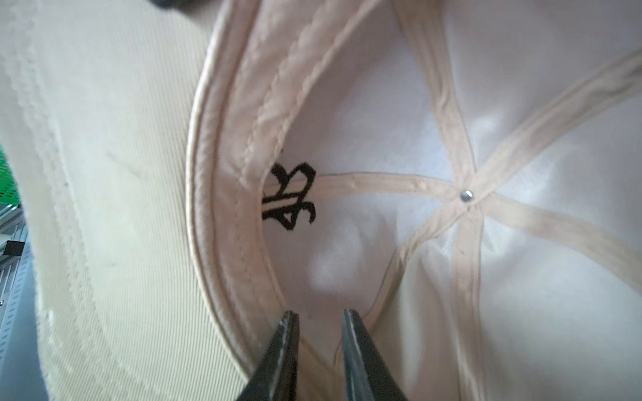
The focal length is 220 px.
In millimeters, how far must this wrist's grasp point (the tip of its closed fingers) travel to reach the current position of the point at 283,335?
20

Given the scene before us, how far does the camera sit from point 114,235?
3.36 inches

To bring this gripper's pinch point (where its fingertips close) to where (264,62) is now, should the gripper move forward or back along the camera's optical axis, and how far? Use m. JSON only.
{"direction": "back", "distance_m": 0.028}

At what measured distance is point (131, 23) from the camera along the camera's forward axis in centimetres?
6.4

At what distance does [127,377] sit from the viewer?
8.7 cm

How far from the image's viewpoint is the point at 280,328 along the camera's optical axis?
0.273 ft

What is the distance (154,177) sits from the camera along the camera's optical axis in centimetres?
7.7

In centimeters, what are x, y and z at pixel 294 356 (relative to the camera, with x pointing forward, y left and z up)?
(8.0, 0.8, -5.3)

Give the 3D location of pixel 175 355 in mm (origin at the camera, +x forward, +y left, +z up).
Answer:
(85, 53, -56)

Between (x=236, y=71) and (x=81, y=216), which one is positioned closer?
(x=236, y=71)

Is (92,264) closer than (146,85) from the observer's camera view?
No

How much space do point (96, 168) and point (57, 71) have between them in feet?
0.095

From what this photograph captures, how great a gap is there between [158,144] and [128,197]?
2.6 cm

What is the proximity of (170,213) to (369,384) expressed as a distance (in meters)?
0.081

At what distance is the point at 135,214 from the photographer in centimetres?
8.2

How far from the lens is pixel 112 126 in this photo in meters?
0.072

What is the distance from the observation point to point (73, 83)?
70mm

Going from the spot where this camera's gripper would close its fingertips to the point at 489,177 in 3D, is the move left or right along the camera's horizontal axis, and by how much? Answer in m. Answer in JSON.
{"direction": "right", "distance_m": 0.115}

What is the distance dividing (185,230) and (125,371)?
0.060 metres

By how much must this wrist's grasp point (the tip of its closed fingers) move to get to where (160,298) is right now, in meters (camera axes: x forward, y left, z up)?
(-0.014, 0.057, 0.016)

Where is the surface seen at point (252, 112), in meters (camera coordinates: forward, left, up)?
(0.069, 0.020, 0.024)

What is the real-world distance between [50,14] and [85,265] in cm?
7.8

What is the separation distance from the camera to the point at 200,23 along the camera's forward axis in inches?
2.38

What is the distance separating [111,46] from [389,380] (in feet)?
0.395
